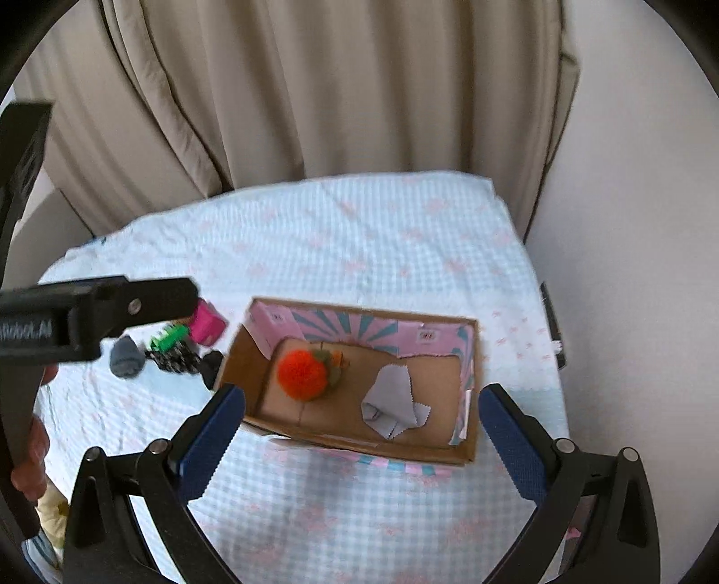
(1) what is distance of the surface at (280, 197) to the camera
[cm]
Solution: I'd say 62.8 cm.
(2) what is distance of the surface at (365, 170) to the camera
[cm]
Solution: I'd say 74.3 cm.
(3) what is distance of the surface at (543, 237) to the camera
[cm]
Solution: I'd say 62.7 cm.
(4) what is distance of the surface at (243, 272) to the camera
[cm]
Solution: I'd say 55.7 cm.
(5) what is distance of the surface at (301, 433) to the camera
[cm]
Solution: I'd say 26.5 cm.
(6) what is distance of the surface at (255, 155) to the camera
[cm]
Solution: I'd say 70.2 cm.
